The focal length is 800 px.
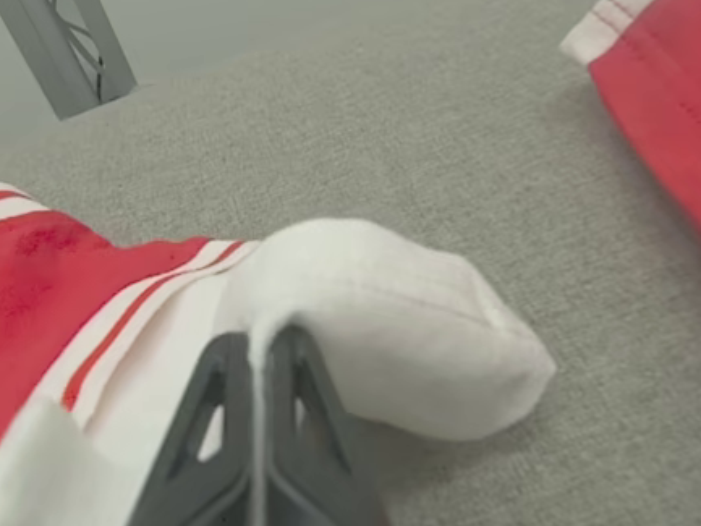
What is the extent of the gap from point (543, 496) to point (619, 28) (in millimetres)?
121

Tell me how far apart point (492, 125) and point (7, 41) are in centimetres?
47.2

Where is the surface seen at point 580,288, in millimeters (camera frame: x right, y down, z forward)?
(46, 5, 170)

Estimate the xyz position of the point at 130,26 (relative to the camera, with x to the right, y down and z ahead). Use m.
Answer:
(-0.169, -0.181, 0.600)

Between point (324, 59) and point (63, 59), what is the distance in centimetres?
37.2

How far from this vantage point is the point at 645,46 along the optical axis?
19.6cm

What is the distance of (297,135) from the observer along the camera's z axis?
0.824ft

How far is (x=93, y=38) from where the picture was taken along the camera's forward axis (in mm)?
598

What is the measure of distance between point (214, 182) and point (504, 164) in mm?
86

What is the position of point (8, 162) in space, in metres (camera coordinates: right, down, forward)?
(-0.135, -0.040, 0.303)

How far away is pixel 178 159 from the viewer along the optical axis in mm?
261

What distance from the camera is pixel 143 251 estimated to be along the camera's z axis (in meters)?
0.20

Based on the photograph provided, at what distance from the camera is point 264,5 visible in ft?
2.02

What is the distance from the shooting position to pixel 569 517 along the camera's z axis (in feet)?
0.44

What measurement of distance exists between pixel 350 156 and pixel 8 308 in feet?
0.34

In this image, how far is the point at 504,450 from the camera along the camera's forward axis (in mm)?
145

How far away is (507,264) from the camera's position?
0.593ft
